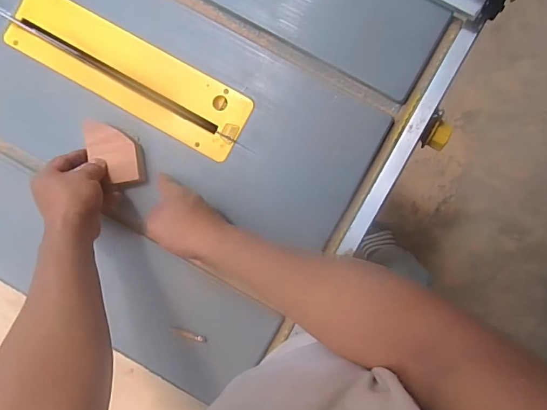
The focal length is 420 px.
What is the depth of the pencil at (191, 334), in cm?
55.7
